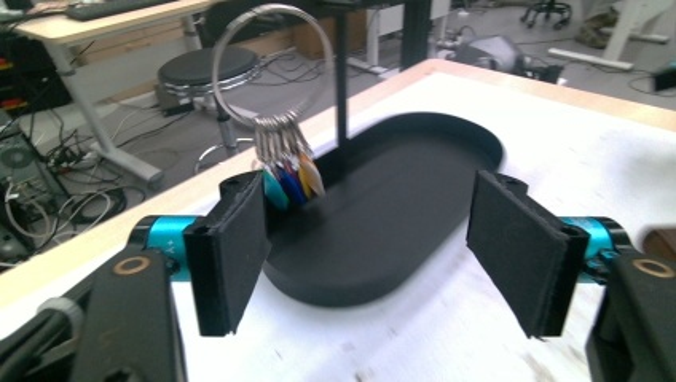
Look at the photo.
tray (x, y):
(399,207)
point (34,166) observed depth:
49.1 inches
